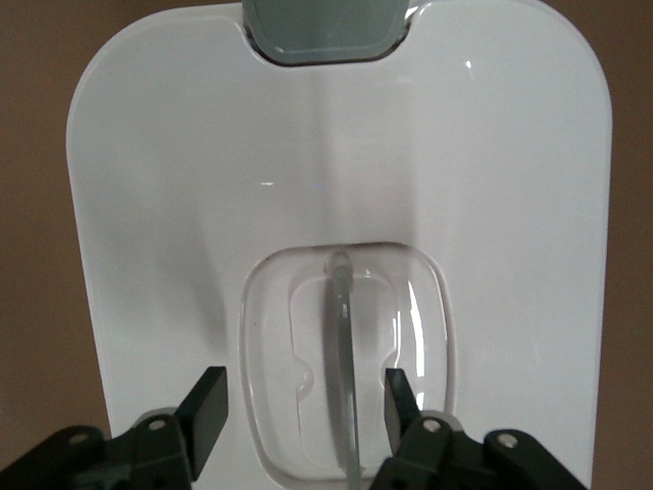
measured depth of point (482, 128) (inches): 6.2
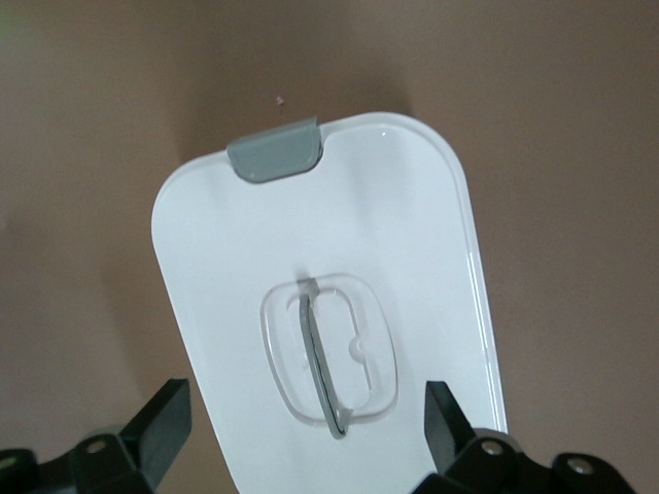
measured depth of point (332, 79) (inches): 15.7
